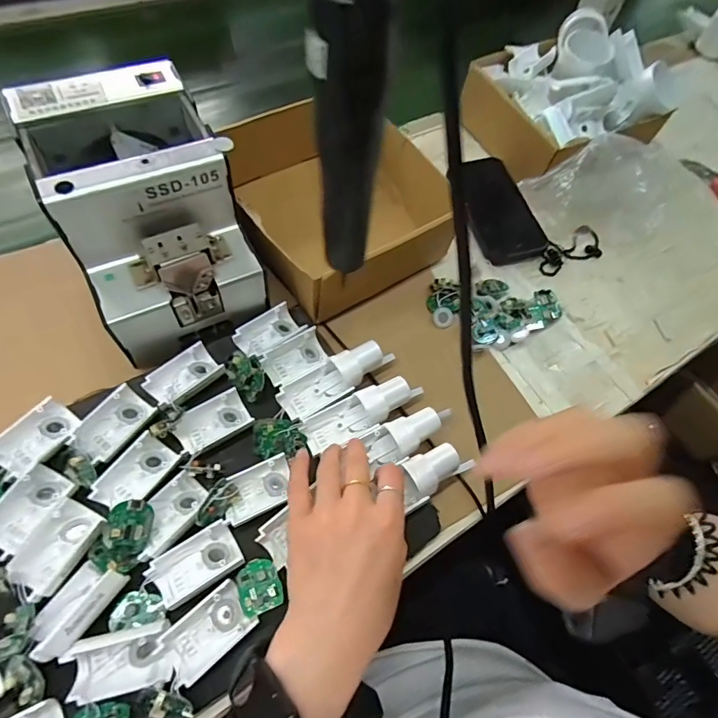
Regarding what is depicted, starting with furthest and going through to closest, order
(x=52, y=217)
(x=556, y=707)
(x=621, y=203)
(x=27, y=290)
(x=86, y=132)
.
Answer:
(x=621, y=203), (x=27, y=290), (x=86, y=132), (x=52, y=217), (x=556, y=707)

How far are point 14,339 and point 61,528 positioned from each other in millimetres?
187

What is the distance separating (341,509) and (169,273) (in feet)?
0.703

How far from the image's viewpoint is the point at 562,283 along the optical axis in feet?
1.630

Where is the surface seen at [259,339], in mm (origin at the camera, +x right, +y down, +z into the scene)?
(-89, -18, 407)

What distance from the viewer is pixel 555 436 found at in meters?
0.180

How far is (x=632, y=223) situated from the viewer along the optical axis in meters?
0.522

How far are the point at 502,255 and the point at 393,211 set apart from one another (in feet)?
0.434

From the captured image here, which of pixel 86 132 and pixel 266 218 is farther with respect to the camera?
pixel 266 218

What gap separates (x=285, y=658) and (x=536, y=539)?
0.149 metres

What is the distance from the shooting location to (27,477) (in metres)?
0.321

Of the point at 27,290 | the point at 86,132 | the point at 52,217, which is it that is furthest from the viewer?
the point at 27,290

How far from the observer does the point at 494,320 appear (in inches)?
17.69

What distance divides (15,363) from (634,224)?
0.652 meters

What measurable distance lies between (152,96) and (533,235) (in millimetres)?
398

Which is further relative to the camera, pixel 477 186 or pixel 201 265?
pixel 477 186

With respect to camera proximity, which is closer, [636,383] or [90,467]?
[90,467]

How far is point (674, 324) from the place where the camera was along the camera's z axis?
47.7cm

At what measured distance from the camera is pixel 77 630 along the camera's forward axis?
278 millimetres

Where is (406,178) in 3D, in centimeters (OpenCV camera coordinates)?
(5.2, -19.7, 49.5)

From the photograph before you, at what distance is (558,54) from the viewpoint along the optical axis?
0.562 metres

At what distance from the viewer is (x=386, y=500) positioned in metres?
0.287

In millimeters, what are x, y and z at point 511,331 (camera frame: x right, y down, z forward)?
(152, -28, 448)
